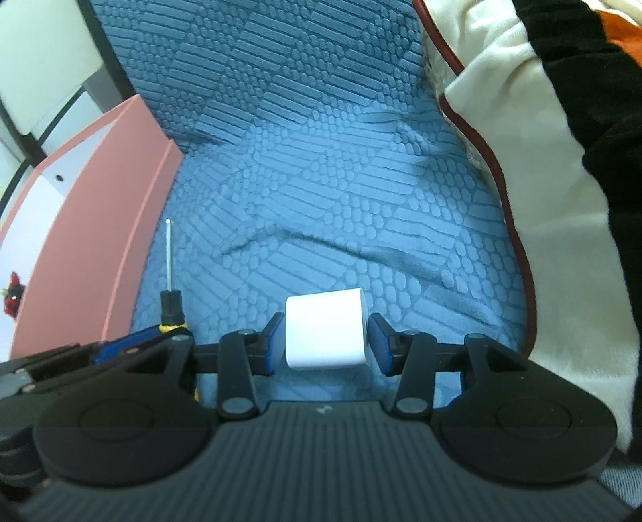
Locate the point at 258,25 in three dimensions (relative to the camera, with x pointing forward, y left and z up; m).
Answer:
(0.244, 0.072, 0.242)

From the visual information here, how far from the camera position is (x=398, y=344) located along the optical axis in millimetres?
96

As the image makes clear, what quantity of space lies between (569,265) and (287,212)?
241 mm

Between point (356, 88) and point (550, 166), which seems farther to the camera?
point (356, 88)

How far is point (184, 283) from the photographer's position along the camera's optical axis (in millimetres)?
265

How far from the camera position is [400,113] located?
296 millimetres

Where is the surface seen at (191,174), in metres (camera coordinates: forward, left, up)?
(0.350, 0.175, 0.100)

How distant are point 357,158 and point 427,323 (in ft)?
0.604

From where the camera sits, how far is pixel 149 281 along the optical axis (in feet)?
0.914

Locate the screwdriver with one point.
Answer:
(169, 300)

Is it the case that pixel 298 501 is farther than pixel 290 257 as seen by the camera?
No

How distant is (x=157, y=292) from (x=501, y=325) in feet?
1.024

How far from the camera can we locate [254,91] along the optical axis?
308 millimetres

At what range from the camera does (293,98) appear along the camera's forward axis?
0.320m

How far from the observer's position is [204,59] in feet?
0.871

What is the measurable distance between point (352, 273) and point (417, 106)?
0.205m

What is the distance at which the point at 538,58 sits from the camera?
0.380 ft

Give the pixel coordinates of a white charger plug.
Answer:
(326, 330)

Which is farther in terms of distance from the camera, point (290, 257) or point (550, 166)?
point (290, 257)
